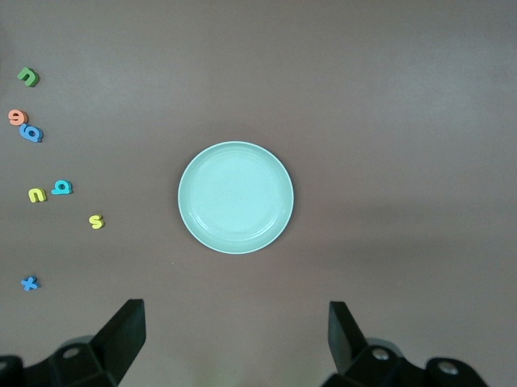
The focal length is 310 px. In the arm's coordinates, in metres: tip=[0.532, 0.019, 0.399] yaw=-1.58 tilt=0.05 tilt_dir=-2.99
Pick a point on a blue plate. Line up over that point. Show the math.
Blue plate: pixel (236, 195)
Spot straight below the gripper: (250, 191)
Error right in the picture ~ -0.025 m
Error up in the picture ~ -0.007 m
Picture right, in the arm's axes = (cos(yaw), sin(yaw)) = (cos(-1.58), sin(-1.58)) = (-0.009, -1.000)
Picture up, in the arm's axes = (-sin(yaw), cos(yaw)) = (1.000, -0.009)
Move = error right * picture right + error up * picture up = -0.025 * (-0.009, -1.000) + (-0.007) * (1.000, -0.009) = (-0.007, 0.025) m
Target = tip + move = (0.532, 0.019) + (-0.007, 0.025) = (0.525, 0.044) m
Length of the move = sqrt((-0.007)**2 + 0.025**2) = 0.026 m
Already lined up (within 0.02 m)? 0.026 >= 0.02, so no
